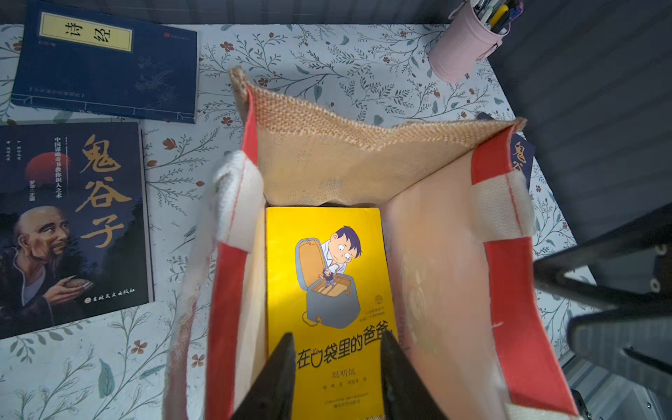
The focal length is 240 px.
A scan reads the image's pixels row by row starting from the bottom. Which does it reach first, the navy book at 105,72 or the yellow book at 327,232?
the yellow book
From the camera's view, would pushing the yellow book at 327,232 on its left side make it slide toward the navy book at 105,72?
no
Which side border of the image, right or left, has more space between it and the navy book at 105,72?
right
After a vertical flip (top swapped with bottom), which half of the image would the dark book at 72,225 be in, right or left?
left
Which arrow key, right or left, moves a cursor on this image from the yellow book at 327,232 toward the dark book at 72,225?
left
Using top-left origin pixel coordinates, which of the navy book at 105,72 or the dark book at 72,225 has the minimum vertical coordinate?
the navy book
